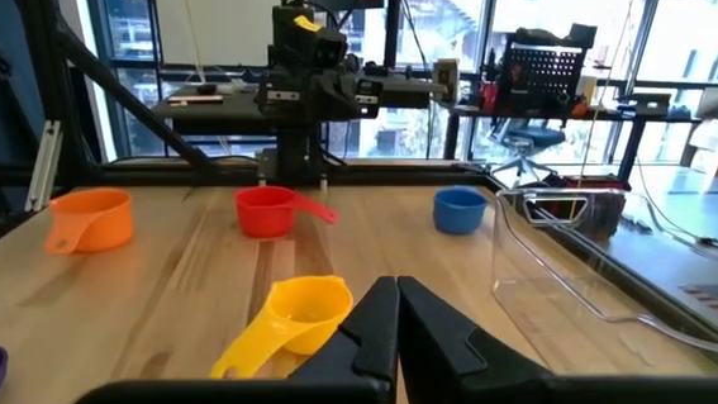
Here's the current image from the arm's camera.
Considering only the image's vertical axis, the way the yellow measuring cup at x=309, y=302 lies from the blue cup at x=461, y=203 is down.
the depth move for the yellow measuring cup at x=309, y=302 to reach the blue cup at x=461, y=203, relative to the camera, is farther
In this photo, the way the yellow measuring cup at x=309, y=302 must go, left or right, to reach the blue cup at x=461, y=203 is right.
